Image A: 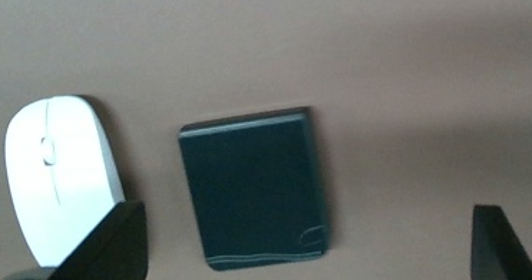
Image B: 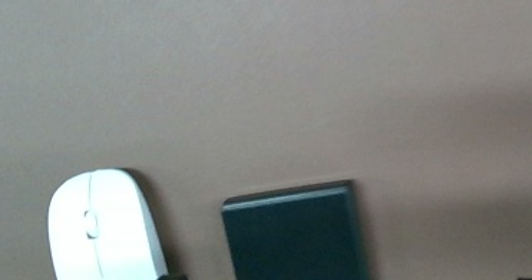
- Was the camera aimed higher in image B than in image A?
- yes
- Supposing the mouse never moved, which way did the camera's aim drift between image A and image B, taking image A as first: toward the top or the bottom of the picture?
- the top
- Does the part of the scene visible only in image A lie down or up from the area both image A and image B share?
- down
